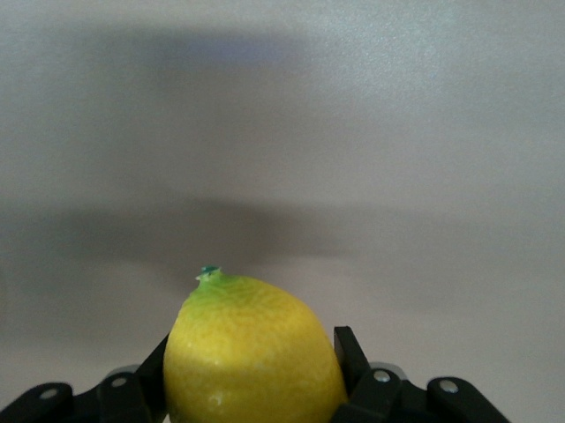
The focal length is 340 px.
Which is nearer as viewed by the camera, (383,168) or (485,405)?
(485,405)

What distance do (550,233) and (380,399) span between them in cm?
20.9

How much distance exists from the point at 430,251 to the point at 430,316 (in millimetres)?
59

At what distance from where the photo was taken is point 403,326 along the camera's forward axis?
26.5cm

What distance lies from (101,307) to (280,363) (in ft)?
0.683

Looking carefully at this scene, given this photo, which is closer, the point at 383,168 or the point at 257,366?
the point at 257,366

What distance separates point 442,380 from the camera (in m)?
0.105

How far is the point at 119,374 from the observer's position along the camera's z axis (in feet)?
0.366

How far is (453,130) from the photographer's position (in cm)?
20.4

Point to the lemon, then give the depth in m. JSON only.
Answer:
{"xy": [252, 354], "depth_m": 0.103}

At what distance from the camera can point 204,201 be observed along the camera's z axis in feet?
0.730

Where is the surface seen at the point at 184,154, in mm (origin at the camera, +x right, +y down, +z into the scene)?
(-61, -36, 210)

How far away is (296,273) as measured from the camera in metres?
0.244

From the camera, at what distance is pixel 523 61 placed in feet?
0.617

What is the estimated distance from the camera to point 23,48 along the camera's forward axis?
0.186 meters

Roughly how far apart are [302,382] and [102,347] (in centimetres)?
23.6

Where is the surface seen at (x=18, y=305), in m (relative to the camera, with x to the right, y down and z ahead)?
(-0.202, 0.070, 0.257)
